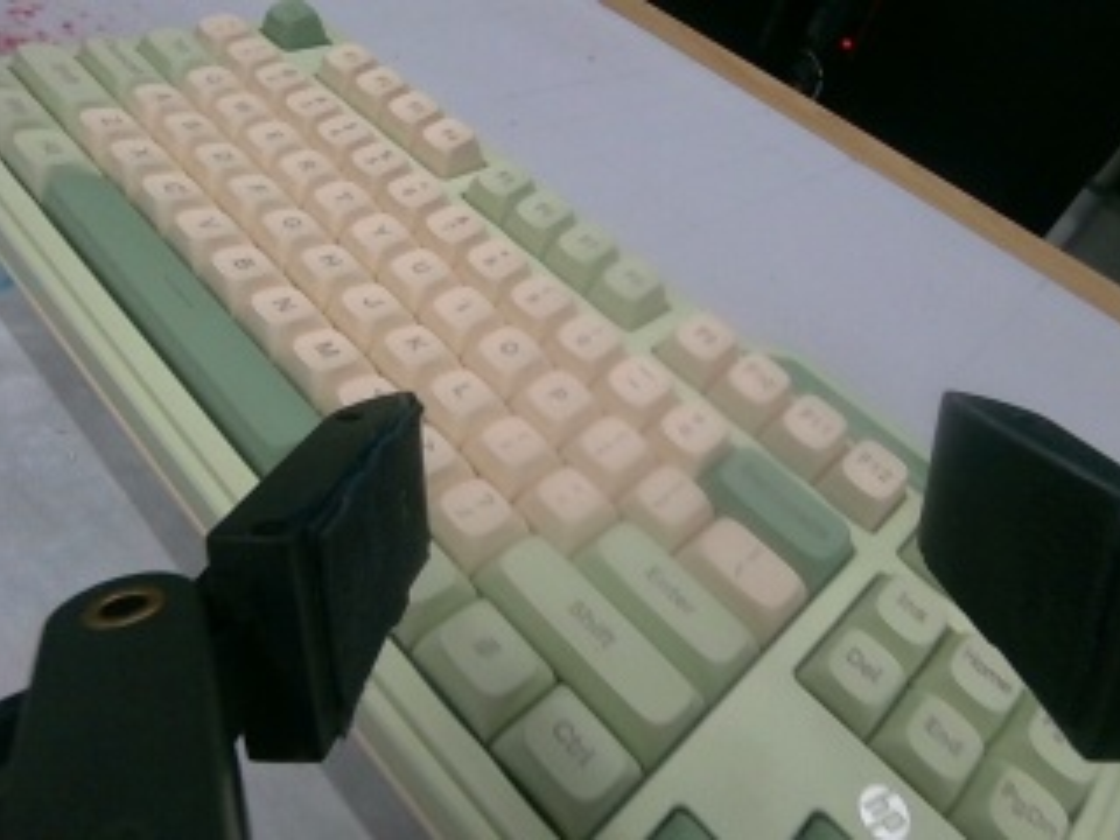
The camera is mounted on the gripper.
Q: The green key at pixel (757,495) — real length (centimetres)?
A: Approx. 3.5 centimetres
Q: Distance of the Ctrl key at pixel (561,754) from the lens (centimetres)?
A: Approx. 13.3 centimetres
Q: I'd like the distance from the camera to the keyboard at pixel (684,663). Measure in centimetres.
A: Approx. 15.1 centimetres
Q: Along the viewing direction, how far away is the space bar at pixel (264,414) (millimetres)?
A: Approx. 166 millimetres
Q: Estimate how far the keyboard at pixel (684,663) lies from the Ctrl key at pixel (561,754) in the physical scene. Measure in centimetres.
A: Approx. 3.1 centimetres
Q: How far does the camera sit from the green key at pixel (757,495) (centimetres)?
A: Approx. 17.9 centimetres
